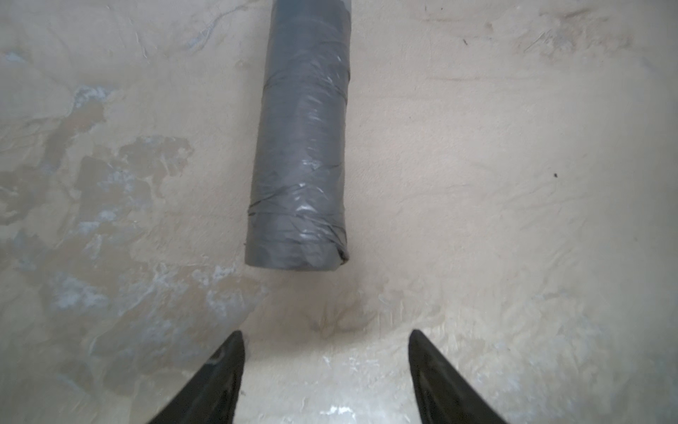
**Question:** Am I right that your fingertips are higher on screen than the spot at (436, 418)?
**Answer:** Yes.

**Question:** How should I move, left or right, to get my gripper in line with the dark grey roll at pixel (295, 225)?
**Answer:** To center on the dark grey roll, the arm must translate left.

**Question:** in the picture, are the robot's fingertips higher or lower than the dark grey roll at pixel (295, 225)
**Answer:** In the picture, the robot's fingertips appear lower than the dark grey roll at pixel (295, 225).

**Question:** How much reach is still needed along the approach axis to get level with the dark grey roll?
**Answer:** The fingertips would draw level with the dark grey roll after a forward move of 0.019 m.

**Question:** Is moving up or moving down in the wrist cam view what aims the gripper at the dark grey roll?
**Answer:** In this camera frame, the fingers aim at the dark grey roll once they move up.

